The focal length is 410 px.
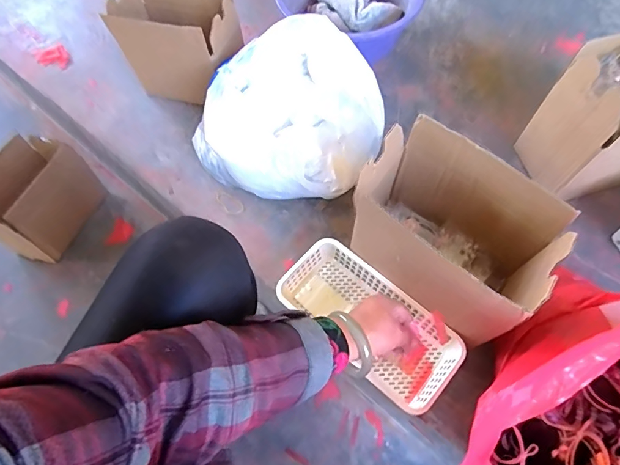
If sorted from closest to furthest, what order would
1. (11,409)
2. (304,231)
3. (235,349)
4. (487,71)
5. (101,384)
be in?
(11,409) → (101,384) → (235,349) → (304,231) → (487,71)

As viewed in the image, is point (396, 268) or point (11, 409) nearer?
point (11, 409)

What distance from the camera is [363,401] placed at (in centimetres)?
75.8

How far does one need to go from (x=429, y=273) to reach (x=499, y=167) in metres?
0.156

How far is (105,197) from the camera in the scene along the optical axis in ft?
2.959

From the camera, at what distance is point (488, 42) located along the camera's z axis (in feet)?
2.924

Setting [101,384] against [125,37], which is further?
[125,37]

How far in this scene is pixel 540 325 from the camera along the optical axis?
0.561 m

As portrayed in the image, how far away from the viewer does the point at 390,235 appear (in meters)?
0.510

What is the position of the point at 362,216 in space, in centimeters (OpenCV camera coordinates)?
(6.6, -2.0, 52.6)

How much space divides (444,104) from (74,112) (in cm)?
74.0

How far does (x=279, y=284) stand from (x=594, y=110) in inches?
19.96

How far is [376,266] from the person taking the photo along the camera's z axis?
59.6 centimetres

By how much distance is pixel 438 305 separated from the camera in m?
0.530

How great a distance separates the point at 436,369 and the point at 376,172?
0.967 feet

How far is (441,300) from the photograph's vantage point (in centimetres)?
52.0

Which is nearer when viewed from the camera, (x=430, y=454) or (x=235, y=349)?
(x=235, y=349)

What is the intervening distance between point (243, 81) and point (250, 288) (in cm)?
39.6

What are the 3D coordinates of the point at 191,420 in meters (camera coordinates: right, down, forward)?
(-0.090, 0.142, 0.315)

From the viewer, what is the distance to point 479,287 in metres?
0.442

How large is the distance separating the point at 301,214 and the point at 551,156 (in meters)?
0.431

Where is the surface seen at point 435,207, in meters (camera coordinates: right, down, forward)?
(0.198, -0.040, 0.657)

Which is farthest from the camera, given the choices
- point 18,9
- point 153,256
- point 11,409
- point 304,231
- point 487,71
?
point 18,9
